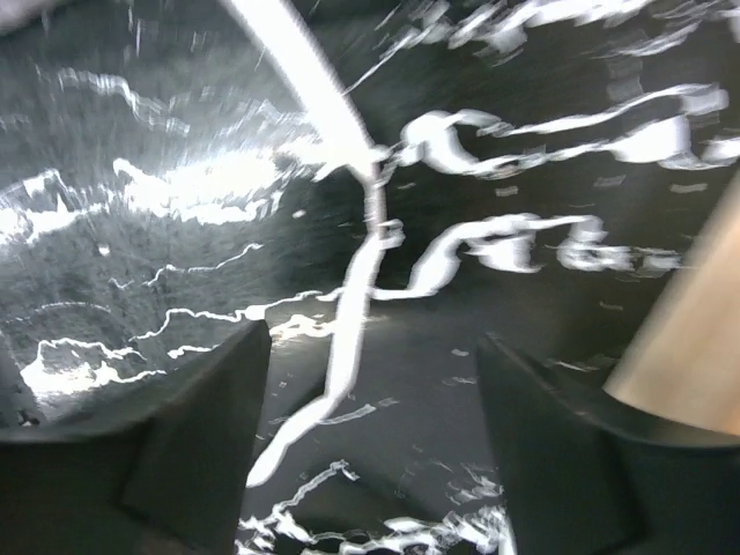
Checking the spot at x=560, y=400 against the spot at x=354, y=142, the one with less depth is the spot at x=560, y=400.
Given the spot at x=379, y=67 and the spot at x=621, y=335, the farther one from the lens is the spot at x=621, y=335.
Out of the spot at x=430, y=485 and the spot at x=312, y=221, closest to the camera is the spot at x=312, y=221.
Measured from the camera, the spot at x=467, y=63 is 14.6cm away.
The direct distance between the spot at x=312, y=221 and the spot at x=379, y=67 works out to 5.6cm.
